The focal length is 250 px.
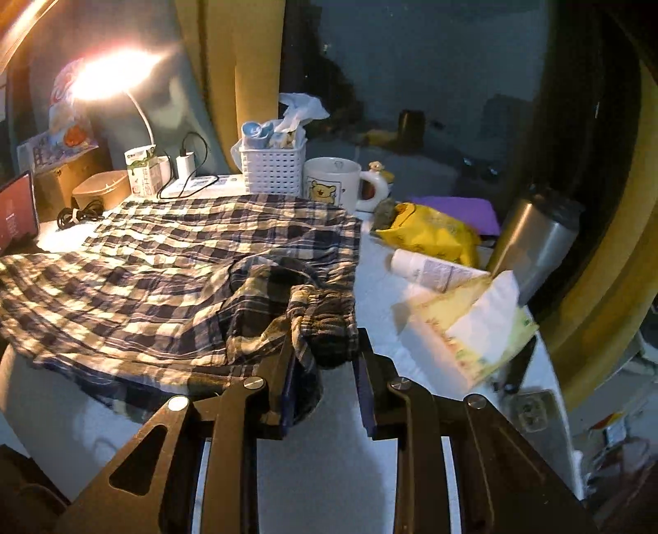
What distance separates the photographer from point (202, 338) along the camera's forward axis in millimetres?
194

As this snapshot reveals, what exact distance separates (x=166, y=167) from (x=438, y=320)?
1.923ft

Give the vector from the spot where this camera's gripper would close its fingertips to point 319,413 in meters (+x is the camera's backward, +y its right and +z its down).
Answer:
(-0.052, -0.004, 0.079)

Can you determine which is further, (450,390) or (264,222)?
(264,222)

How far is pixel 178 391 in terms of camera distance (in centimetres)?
13.3

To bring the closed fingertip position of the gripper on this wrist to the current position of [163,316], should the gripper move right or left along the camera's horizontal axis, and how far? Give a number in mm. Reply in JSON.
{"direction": "left", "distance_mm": 162}

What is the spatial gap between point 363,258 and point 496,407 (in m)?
0.246

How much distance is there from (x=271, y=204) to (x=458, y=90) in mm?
542

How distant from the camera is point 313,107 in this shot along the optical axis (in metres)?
0.388

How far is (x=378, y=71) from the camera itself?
0.430 metres

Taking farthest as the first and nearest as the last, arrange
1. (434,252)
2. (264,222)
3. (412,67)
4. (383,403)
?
(412,67)
(264,222)
(434,252)
(383,403)

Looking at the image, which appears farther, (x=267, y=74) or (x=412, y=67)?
(x=412, y=67)

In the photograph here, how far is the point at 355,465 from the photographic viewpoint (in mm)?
150

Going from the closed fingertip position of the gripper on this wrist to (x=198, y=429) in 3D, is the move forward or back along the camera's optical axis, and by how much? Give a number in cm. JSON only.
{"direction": "back", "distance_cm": 6.9}

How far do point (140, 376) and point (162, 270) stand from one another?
174 mm

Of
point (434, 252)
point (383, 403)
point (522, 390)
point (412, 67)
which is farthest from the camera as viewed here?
point (412, 67)

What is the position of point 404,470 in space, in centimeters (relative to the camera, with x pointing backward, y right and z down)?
(-4.5, 1.9, 4.8)

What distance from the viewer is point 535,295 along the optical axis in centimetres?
22.5

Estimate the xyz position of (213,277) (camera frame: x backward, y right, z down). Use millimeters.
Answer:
(-248, -115, 8)

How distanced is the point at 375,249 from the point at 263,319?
216 millimetres

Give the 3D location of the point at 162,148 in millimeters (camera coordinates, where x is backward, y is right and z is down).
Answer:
(-428, -354, -267)

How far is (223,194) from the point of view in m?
0.430

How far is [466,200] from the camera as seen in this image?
0.440 m

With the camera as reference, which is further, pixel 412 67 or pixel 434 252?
pixel 412 67

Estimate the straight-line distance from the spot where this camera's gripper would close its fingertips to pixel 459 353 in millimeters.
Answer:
117

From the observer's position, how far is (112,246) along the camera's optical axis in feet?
1.018

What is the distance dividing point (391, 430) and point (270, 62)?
18.31 inches
